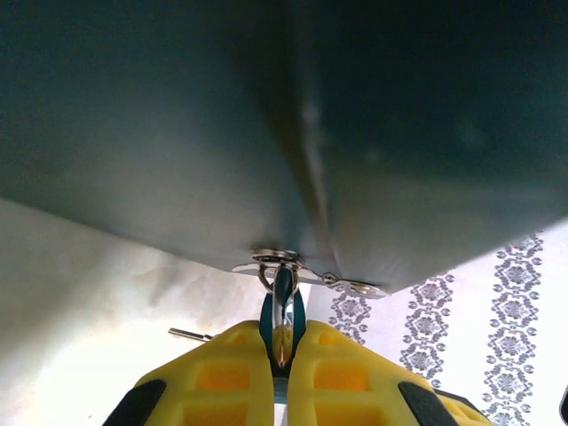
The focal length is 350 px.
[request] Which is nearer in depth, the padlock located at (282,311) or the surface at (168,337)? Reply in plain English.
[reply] Looking at the padlock located at (282,311) and the surface at (168,337), the camera sits closer to the padlock located at (282,311).
